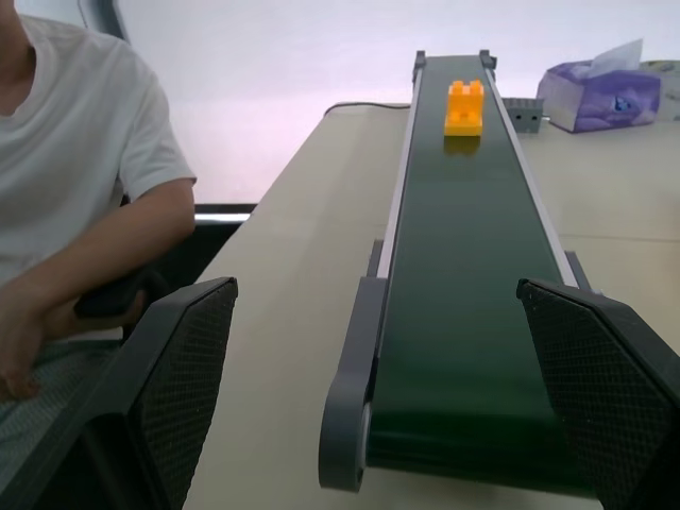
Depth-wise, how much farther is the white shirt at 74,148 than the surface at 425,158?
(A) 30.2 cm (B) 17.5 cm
(A)
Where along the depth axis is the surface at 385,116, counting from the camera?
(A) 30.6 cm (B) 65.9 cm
(B)
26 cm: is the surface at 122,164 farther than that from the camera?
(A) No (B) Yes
(B)
